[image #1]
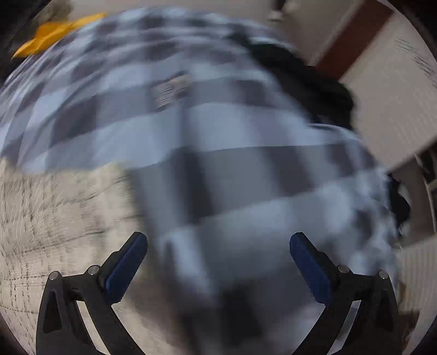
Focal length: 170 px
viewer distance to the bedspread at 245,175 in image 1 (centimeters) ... 24.7
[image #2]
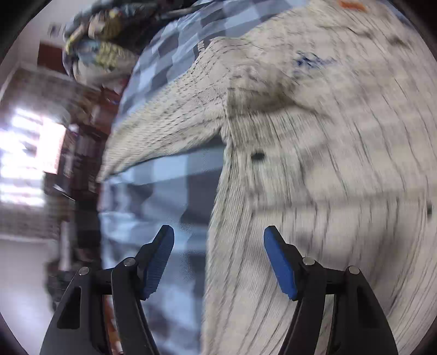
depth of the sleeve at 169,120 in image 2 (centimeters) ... 24.2
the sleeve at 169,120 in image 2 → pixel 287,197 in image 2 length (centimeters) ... 20.5
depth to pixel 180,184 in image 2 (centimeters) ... 21.5
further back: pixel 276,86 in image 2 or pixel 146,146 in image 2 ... pixel 146,146 in image 2
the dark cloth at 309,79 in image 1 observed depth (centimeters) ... 36.8
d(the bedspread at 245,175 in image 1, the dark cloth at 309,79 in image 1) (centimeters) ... 39.1
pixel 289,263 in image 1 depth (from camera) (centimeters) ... 21.1
